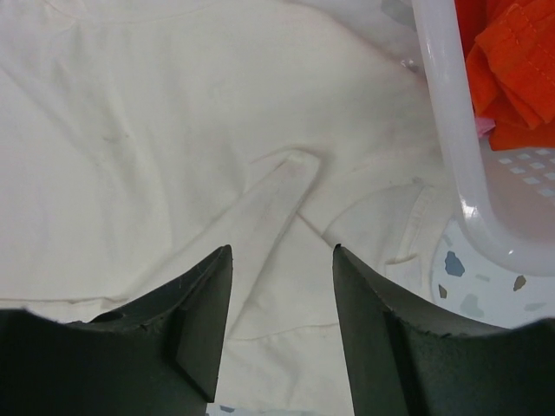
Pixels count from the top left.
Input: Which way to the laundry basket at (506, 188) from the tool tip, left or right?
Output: Right
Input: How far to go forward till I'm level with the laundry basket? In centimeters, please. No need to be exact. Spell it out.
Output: Four centimetres
